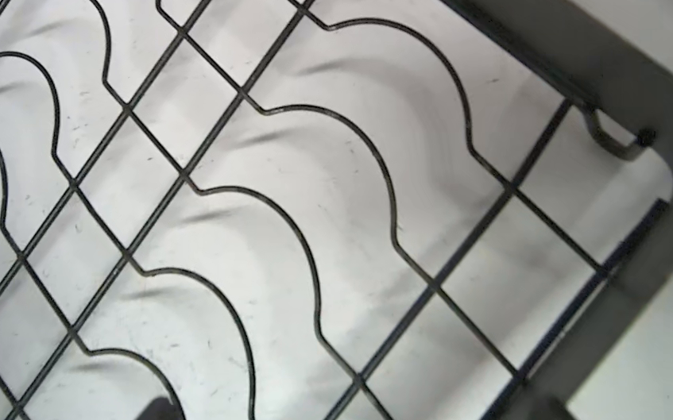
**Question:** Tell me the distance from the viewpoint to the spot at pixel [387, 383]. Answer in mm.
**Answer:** 191mm

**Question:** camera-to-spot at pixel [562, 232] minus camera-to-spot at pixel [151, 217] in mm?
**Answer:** -41mm

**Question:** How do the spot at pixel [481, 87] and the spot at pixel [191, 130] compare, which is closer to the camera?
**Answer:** the spot at pixel [481, 87]

